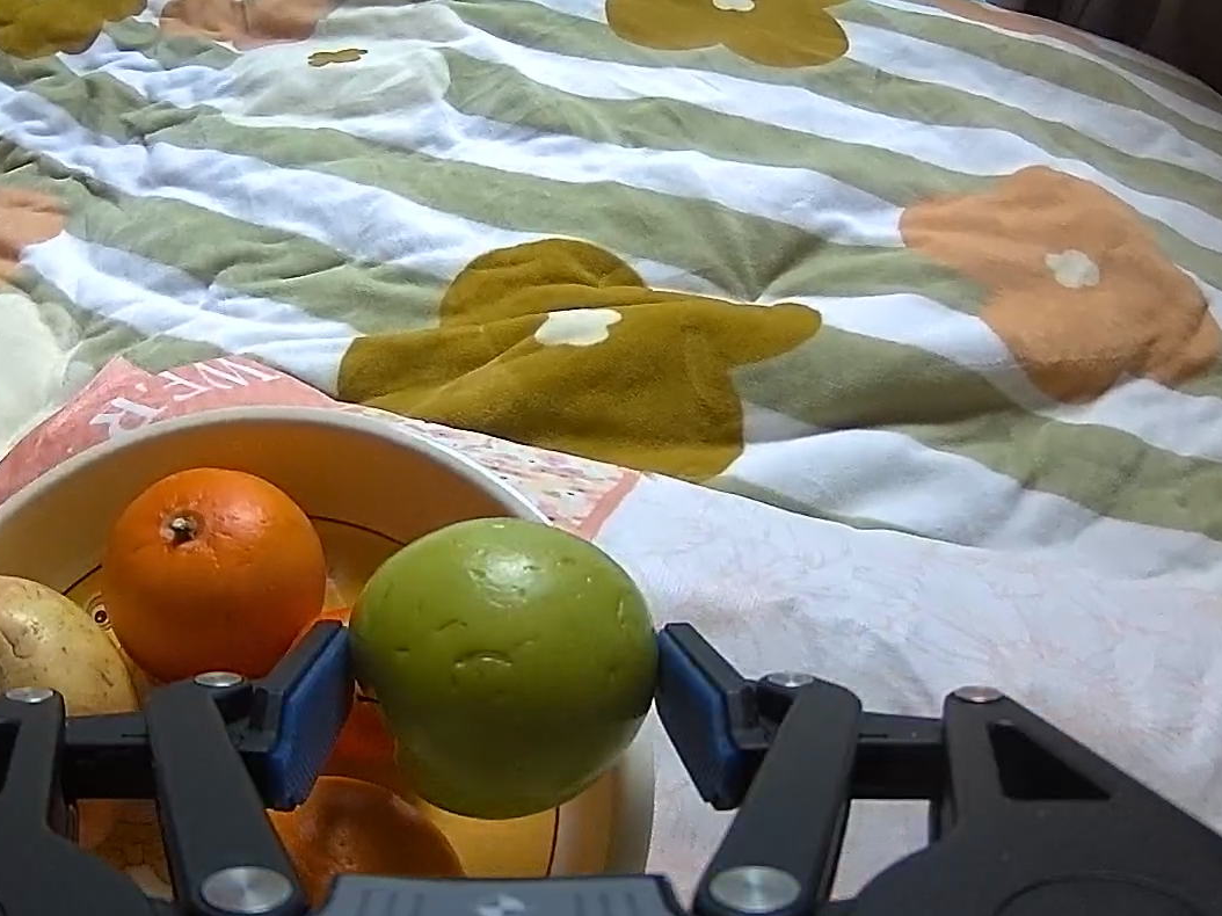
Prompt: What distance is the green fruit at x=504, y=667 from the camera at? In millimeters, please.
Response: about 118 mm

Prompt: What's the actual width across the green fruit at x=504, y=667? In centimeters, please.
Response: about 4.4 cm

